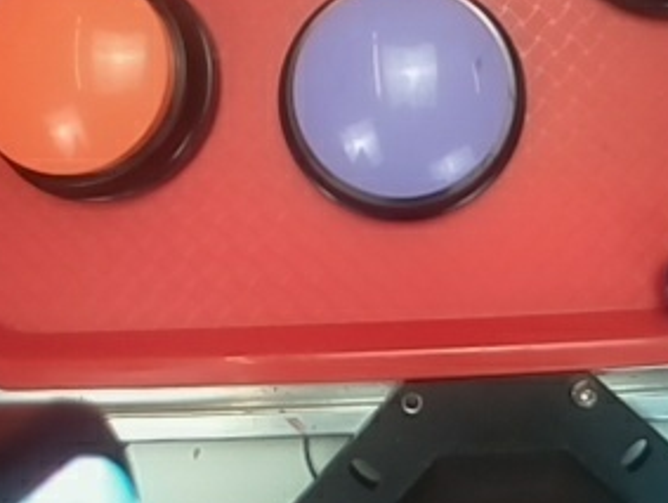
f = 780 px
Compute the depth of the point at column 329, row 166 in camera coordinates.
25.7 centimeters.
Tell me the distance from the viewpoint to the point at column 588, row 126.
27.6 centimeters.
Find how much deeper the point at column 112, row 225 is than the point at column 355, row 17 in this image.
4.6 centimeters.
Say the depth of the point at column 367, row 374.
27.7 centimeters.
